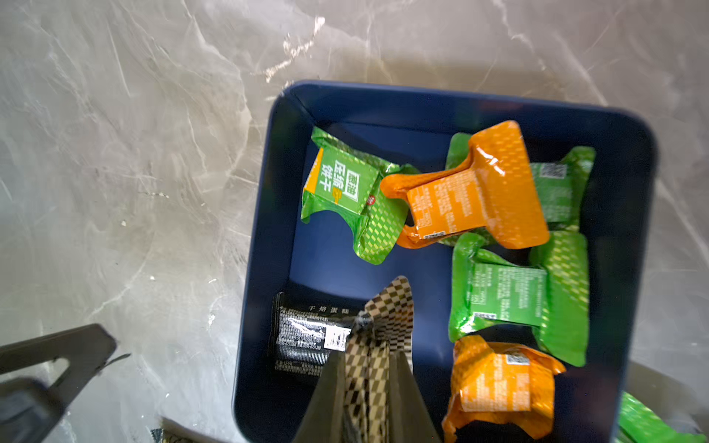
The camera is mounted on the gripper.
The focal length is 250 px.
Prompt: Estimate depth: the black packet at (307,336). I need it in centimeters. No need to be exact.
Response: Maybe 17 centimeters.

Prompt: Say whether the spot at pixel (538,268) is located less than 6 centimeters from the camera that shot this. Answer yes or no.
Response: No.

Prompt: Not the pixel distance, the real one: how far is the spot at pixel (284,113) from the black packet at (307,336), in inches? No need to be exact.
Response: That's roughly 5 inches.

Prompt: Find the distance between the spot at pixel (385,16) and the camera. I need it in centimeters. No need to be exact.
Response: It's about 18 centimeters away.

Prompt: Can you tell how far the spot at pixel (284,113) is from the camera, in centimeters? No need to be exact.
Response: Depth: 14 centimeters.

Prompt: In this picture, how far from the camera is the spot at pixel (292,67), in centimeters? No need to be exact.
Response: That's 19 centimeters.

